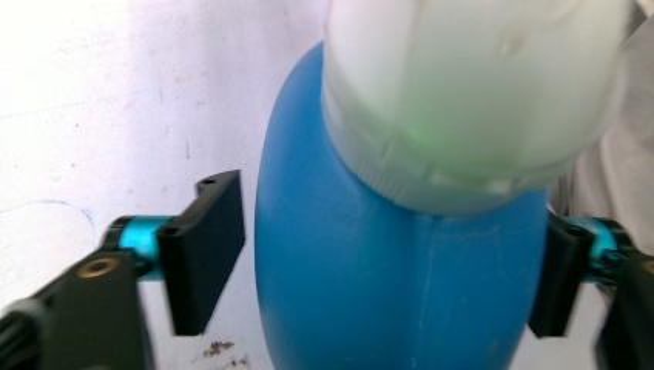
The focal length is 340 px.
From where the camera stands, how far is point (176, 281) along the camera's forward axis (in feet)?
0.251

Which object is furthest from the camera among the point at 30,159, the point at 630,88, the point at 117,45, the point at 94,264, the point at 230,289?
the point at 630,88

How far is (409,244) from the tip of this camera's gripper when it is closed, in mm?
49

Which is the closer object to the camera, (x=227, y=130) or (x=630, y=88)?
(x=227, y=130)

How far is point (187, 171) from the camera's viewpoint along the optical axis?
0.228 m

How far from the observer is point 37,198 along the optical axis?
0.215 metres

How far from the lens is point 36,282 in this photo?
0.642 ft

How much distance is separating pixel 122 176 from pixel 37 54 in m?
0.132

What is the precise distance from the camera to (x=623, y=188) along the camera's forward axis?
331mm

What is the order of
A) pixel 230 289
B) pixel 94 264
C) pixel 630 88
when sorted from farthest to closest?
pixel 630 88
pixel 230 289
pixel 94 264

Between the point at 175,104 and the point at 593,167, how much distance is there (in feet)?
1.347

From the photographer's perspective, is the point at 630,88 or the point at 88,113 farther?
the point at 630,88

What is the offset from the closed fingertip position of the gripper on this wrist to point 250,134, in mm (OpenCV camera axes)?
(-65, -44, 128)

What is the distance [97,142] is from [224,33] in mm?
130

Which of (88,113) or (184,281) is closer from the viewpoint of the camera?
(184,281)

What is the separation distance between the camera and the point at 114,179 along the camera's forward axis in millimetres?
223

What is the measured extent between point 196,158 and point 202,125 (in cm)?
2.6

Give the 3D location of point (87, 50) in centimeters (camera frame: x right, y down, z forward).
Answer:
(-18.9, -10.7, 26.2)

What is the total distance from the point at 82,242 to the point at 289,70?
0.611ft

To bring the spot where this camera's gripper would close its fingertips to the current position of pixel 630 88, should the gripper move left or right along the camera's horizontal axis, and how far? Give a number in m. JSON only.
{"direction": "right", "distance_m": 0.296}

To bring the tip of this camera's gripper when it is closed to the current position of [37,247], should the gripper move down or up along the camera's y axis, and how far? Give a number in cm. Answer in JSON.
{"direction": "down", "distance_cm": 3.1}

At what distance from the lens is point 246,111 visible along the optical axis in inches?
9.81

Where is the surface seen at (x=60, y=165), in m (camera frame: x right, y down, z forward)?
(-0.180, -0.013, 0.224)

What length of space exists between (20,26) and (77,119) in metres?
0.107

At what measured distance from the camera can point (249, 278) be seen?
0.672 ft

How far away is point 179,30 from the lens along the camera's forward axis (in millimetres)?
275

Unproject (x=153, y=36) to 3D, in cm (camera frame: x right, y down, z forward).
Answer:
(-14.2, -12.1, 27.1)
